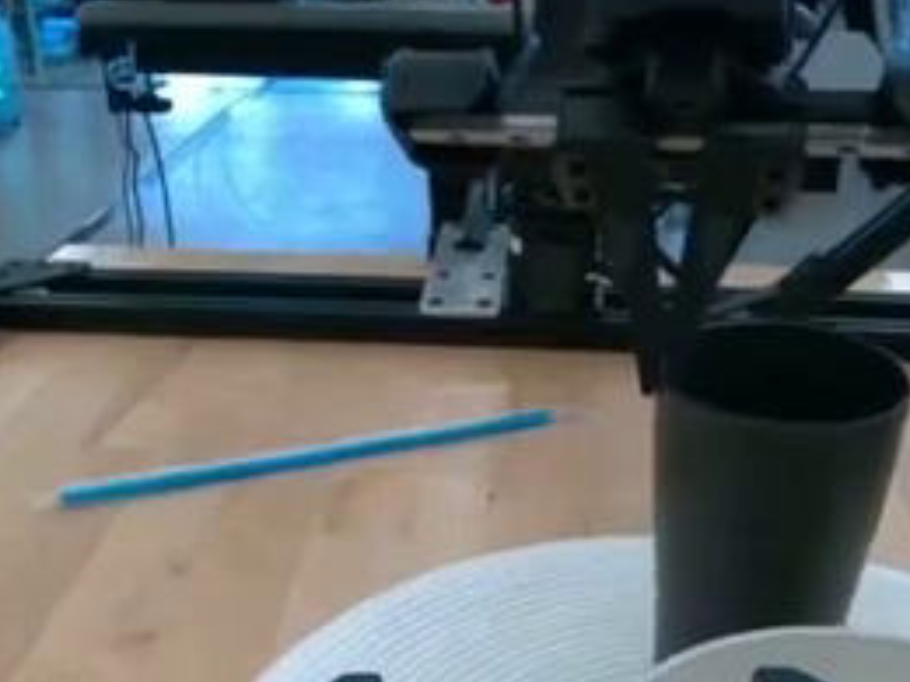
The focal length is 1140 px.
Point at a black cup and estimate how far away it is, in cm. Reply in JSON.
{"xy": [782, 389], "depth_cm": 38.0}
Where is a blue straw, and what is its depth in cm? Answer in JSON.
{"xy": [299, 459], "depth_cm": 57.9}
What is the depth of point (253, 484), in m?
0.561
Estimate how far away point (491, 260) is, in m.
0.775
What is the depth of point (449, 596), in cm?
47.7
